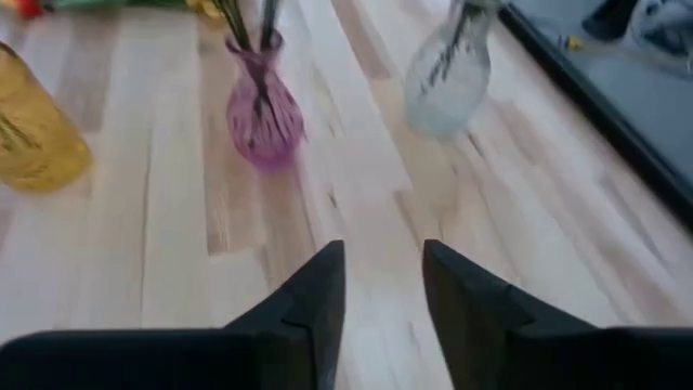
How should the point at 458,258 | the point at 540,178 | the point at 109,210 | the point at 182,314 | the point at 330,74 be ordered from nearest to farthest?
the point at 458,258 < the point at 182,314 < the point at 109,210 < the point at 540,178 < the point at 330,74

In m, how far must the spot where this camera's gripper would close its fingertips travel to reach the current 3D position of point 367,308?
0.154

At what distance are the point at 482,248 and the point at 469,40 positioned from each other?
0.558 ft

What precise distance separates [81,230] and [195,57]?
230mm

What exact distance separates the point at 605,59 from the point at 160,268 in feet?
8.397

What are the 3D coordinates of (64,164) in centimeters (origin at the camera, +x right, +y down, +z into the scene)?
(-22.7, -2.7, 27.7)

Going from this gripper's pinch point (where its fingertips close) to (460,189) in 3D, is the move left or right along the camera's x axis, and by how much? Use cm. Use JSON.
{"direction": "right", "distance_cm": 9.1}

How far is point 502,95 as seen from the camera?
402mm

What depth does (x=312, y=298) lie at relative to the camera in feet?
0.222

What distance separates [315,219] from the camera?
0.289 metres

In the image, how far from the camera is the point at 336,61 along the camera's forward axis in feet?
1.365

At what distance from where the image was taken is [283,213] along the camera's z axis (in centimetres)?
29.0

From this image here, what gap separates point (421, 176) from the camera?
0.325 metres

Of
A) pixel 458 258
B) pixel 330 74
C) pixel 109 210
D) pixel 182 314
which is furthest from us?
pixel 330 74

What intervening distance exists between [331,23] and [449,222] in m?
0.323

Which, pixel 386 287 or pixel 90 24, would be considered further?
pixel 90 24

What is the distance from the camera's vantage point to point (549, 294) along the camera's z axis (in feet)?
0.877

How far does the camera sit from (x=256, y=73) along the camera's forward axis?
0.243m

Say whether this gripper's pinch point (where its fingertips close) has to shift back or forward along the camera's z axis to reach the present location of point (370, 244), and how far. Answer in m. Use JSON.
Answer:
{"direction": "forward", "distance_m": 0.171}

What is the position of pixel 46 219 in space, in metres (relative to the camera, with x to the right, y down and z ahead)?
(-0.236, 0.017, 0.270)

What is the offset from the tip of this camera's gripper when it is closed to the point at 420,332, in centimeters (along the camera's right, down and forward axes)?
(3.9, 7.5, 13.5)

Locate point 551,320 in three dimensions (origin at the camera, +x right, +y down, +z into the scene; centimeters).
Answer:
(3.5, 2.1, 6.0)

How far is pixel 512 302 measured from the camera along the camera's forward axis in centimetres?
6.6

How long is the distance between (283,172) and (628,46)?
268.7 cm

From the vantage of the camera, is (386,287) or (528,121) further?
(528,121)

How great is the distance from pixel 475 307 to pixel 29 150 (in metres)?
0.321

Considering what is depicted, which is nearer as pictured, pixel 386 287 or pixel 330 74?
pixel 386 287
